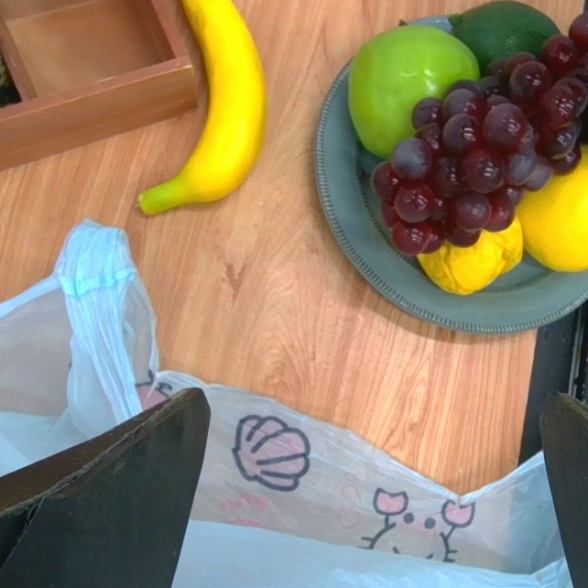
### Is the grey plate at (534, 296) positioned less than 63 centimetres from the arm's fingertips?
yep

### Is the banana beyond where the jaws end up after a 9 centimetres advance along their pointing direction?
yep

### Do we move right or left to line up with the bag at (346, 561)?
left

### How far do I need to slide sideways to line up with the banana? No need to be exact. Write numbers in words.
left by nine centimetres

